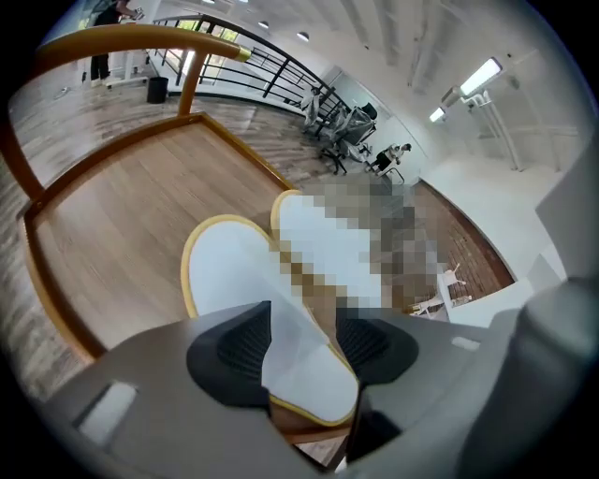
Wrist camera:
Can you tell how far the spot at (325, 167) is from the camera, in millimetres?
2116 millimetres
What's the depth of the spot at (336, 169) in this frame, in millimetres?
2210 millimetres
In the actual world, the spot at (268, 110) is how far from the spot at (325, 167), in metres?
1.449 metres
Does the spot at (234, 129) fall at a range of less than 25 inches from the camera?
no
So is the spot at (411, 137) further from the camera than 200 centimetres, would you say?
yes
